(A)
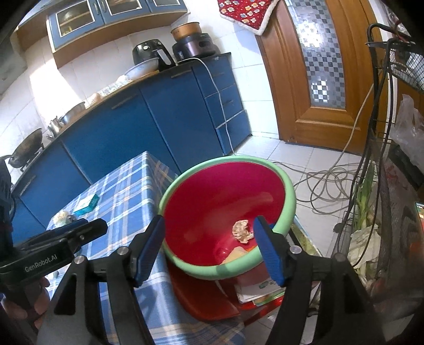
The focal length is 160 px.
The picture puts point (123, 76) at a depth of 79.3cm.
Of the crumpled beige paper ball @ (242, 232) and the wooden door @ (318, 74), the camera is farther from the wooden door.
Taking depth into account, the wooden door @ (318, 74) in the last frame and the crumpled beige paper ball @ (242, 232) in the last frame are 98.2cm apart.
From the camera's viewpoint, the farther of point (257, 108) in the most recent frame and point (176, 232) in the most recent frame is point (257, 108) in the most recent frame.
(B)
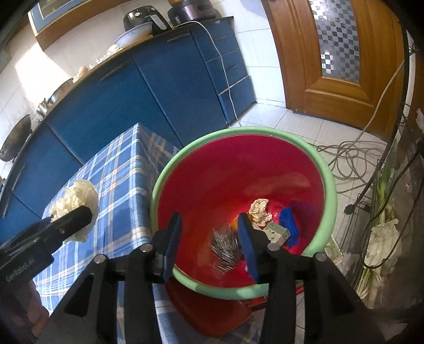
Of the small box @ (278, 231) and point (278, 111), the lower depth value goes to the small box @ (278, 231).
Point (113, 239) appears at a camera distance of 16.6cm.
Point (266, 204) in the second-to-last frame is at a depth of 37.0cm.
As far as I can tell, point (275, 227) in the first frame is 17.3cm from the camera.
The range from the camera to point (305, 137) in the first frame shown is 102.1cm.
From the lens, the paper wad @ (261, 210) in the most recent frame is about 36.8cm away.
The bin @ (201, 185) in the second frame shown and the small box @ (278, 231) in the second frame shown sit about 18.2cm from each other.
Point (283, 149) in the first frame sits 114.8cm from the camera.
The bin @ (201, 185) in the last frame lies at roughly 30.9cm from the camera.
